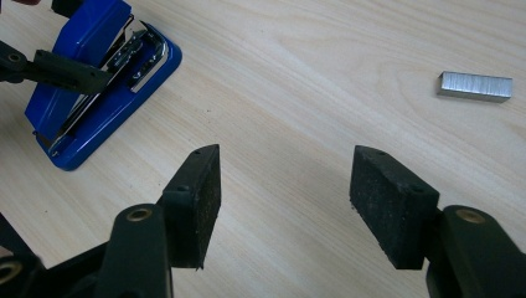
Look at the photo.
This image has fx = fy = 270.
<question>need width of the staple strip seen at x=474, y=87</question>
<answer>Probably around 1.4 cm.</answer>
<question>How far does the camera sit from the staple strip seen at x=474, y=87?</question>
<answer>The staple strip seen at x=474, y=87 sits about 15.9 cm away.</answer>
